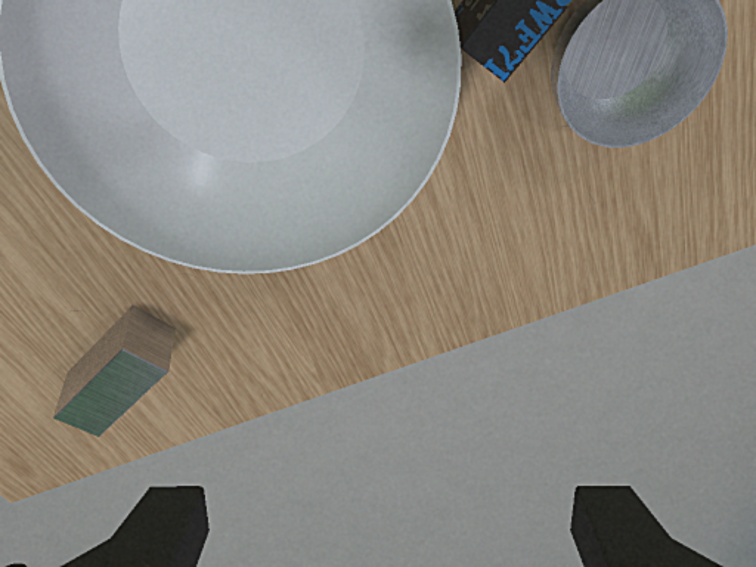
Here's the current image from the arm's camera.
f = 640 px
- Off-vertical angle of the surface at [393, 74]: 46°
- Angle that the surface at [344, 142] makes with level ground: 41°
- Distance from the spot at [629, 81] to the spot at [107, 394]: 337 millimeters
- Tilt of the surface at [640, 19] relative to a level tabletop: 0°
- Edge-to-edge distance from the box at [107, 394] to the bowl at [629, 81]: 255 millimeters
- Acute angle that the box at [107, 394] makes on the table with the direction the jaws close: 43°
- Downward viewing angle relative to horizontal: 51°
